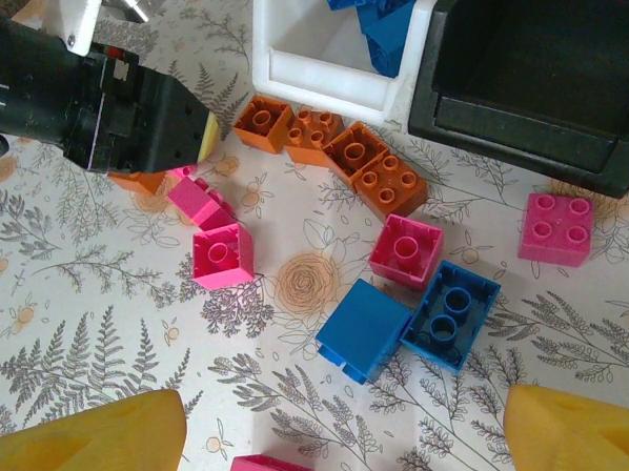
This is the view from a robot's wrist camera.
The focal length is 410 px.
Prompt: Name the horizontal side of the pink brick at [560, 221], as seen in the picture, where the gripper is.
Response: left

Prompt: Please indicate whether the robot's gripper is to the left or right of the blue brick at [459, 299] in the image.
Response: left

Prompt: If the robot picked up the blue brick at [459, 299] and carried it over to the pink brick at [560, 221], would it move up or down in the image?
Response: up

